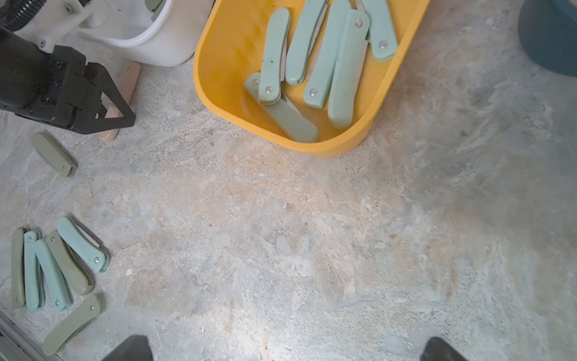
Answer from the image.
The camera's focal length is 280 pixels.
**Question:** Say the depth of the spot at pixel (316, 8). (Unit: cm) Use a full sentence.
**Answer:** The spot at pixel (316, 8) lies at roughly 27.6 cm from the camera.

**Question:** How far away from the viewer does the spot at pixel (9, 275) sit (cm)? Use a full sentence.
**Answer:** The camera depth at the spot at pixel (9, 275) is 39.8 cm.

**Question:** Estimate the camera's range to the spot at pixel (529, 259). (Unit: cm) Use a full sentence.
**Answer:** Relative to the camera, the spot at pixel (529, 259) sits at a depth of 20.5 cm.

